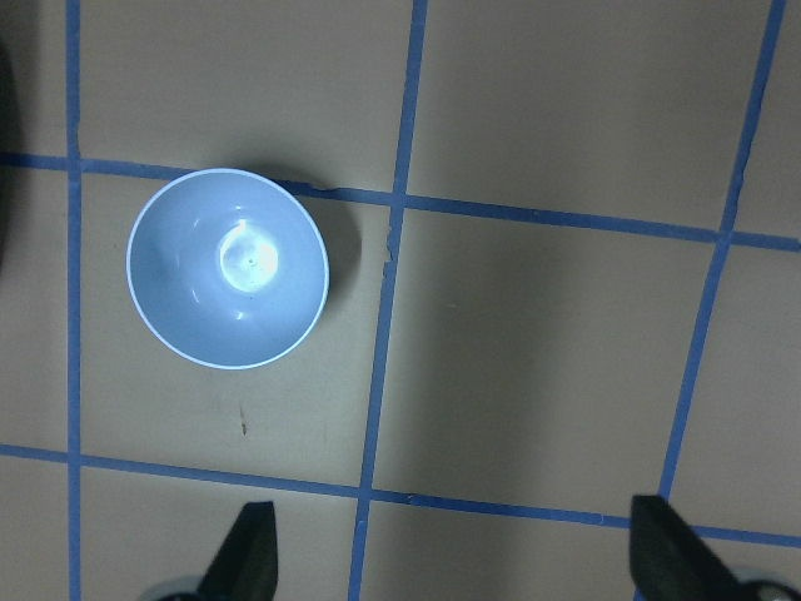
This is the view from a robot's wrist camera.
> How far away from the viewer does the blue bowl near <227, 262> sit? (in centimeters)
About 43.1 centimeters
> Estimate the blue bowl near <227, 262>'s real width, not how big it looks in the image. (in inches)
About 5.3 inches
